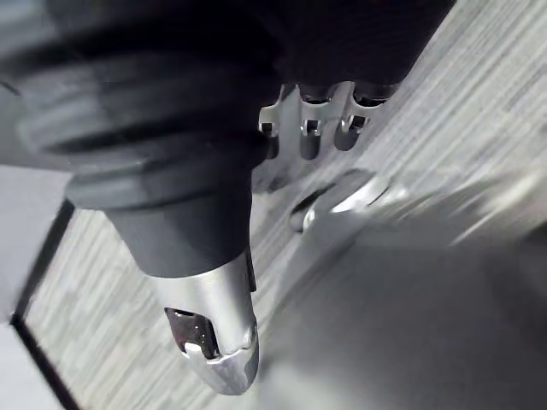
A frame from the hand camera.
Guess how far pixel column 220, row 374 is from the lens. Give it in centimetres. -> 7.2
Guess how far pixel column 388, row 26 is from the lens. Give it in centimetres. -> 7.1
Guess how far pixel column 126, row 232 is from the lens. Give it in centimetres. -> 5.7
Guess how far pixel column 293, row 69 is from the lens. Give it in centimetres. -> 8.0
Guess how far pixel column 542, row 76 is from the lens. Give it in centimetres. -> 45.1
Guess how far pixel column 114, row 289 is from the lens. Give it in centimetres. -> 86.7
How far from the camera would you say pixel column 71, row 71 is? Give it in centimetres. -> 4.1
